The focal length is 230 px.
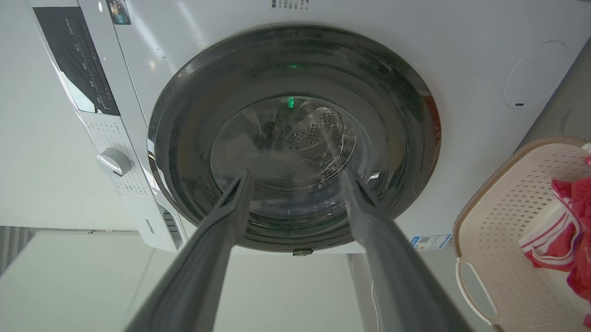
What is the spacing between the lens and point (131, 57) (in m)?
0.311

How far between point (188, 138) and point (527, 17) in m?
0.537

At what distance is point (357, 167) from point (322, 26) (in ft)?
0.845

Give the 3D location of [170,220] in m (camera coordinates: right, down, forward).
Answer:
(-0.284, 0.128, 0.518)

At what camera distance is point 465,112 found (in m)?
0.390

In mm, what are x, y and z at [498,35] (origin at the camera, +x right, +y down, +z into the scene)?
(305, -193, 320)

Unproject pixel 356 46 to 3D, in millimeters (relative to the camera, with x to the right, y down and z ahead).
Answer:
(80, -153, 289)

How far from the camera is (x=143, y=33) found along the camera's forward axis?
0.964ft

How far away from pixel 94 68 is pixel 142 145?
13.4 centimetres

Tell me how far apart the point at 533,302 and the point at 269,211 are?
538 mm

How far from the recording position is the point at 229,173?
0.446m

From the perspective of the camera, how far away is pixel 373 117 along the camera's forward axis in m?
0.338

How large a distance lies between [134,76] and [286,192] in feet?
1.138

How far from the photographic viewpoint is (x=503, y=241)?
1.477 feet

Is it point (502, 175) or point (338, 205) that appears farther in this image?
point (338, 205)

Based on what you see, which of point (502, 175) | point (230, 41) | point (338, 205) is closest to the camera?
point (230, 41)

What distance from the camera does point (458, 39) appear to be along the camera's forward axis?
0.319 m

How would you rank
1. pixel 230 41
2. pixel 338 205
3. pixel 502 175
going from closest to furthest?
1. pixel 230 41
2. pixel 502 175
3. pixel 338 205

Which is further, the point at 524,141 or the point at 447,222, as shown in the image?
the point at 447,222

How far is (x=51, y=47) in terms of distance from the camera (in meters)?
0.311

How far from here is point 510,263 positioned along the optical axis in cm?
44.2

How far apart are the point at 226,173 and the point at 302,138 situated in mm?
163

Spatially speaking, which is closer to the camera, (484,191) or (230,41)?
(230,41)
